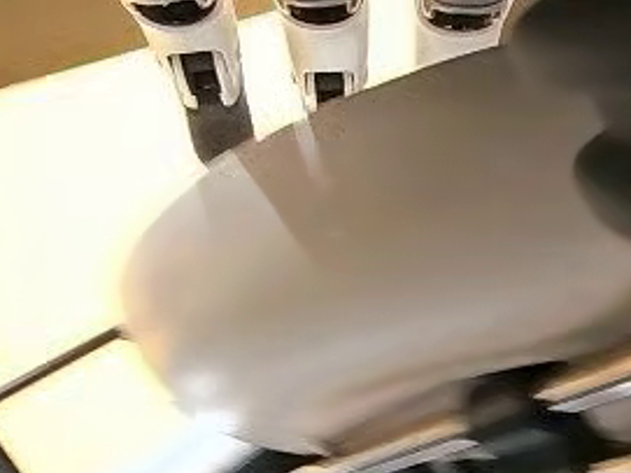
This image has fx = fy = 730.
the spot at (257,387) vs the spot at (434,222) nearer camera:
spot at (434,222)
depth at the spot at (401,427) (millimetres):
120
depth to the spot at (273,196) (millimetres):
109
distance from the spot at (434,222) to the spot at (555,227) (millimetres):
15
